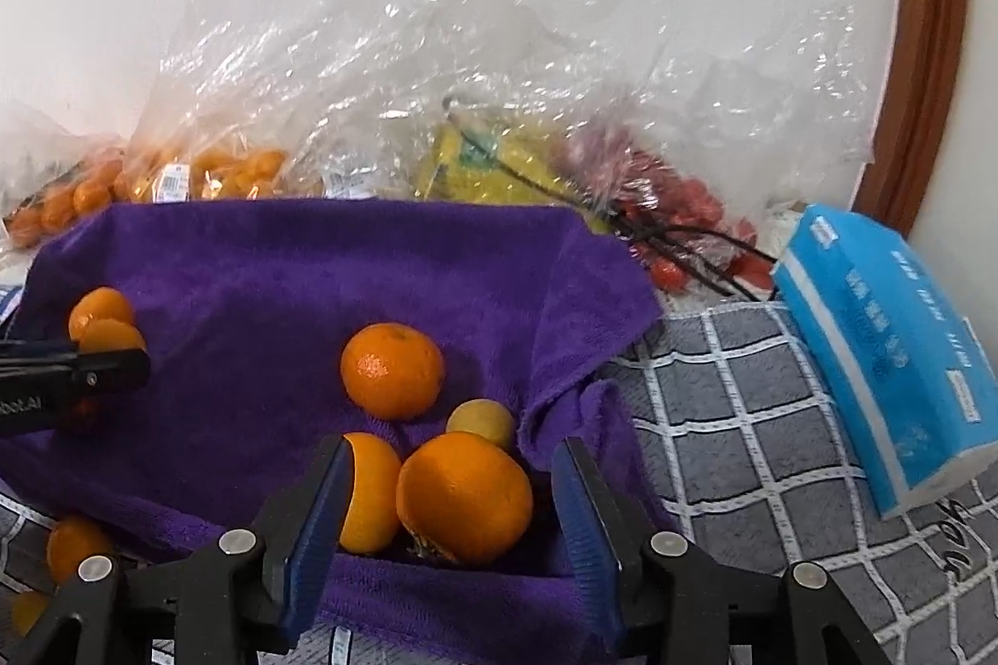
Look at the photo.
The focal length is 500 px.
Someone named the side of the blue tissue pack at x=826, y=273 that the round orange fruit at x=392, y=368 is on and got it right. Which side did they name, left or right?
1: right 2: left
2
Which side of the blue tissue pack at x=826, y=273 would you tap to send it away from the middle of the picture, left or right?
1: right 2: left
2
